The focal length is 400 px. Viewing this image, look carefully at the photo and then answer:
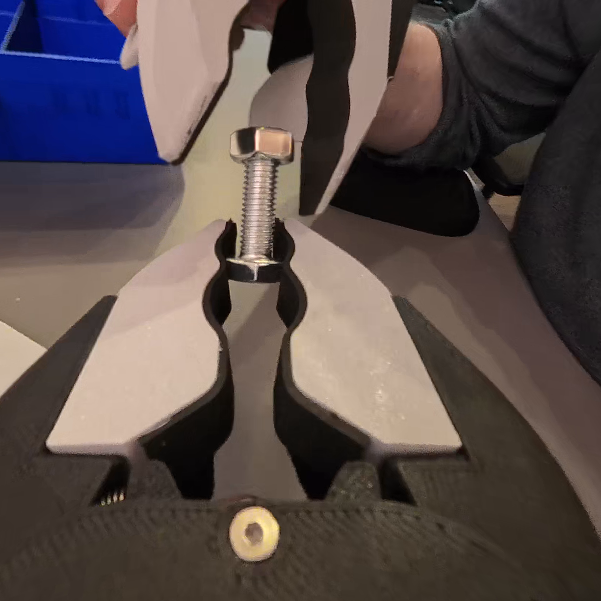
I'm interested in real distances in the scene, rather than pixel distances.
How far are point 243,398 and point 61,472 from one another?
202 mm

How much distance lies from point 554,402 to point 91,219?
38.2 centimetres

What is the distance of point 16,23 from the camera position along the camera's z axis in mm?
308

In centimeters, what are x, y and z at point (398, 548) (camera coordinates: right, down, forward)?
(1.1, 2.9, 5.3)

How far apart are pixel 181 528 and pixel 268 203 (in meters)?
0.08

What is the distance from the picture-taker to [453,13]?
319.6 cm

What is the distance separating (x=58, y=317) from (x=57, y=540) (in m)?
0.24

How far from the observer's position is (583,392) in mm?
336

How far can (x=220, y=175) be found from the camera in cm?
37.4

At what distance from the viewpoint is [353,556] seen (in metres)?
0.05

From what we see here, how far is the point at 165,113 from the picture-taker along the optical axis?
0.09 m

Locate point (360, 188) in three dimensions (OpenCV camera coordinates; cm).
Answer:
(5.4, -11.3, 38.4)

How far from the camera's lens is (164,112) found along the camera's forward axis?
0.09 m

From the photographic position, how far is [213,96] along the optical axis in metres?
0.09

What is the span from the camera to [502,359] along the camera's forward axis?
334mm

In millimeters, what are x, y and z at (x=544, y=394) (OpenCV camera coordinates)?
(175, 65, 325)
